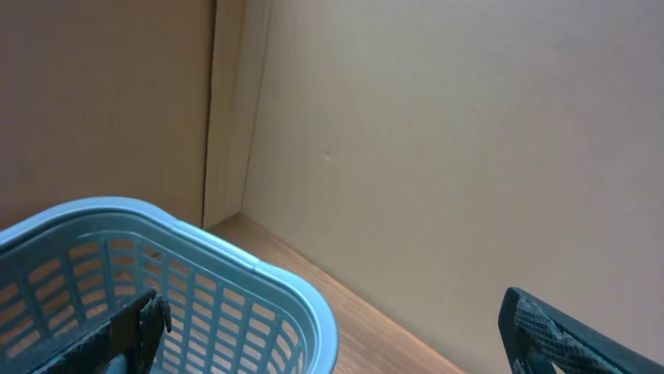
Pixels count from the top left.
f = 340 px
left or right from the fingertips to the blue basket at pixel column 102, row 248:
left
forward distance from fingertips along the approach axis to the blue basket at pixel column 102, row 248:
9 inches
